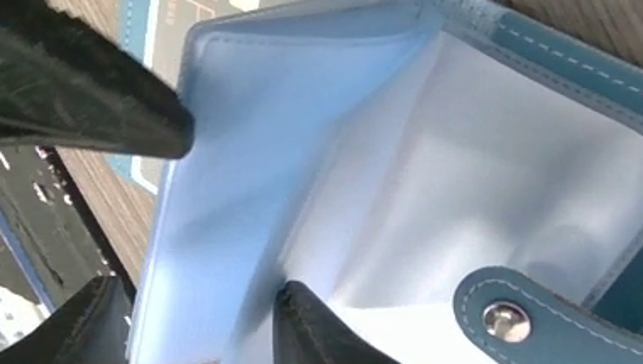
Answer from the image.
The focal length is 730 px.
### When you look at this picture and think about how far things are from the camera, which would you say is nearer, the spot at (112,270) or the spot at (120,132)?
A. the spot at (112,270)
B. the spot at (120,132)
B

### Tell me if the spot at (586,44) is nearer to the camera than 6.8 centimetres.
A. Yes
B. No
B

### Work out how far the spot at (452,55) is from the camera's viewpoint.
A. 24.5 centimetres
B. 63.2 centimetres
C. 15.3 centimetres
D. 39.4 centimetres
C

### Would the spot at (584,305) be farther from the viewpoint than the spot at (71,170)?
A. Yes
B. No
B

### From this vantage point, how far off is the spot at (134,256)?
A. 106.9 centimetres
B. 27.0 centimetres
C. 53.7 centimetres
B

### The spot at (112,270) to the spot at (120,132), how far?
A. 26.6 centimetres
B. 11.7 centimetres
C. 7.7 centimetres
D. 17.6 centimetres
D

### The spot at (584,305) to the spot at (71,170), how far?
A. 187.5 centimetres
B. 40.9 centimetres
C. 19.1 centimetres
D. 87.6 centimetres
C

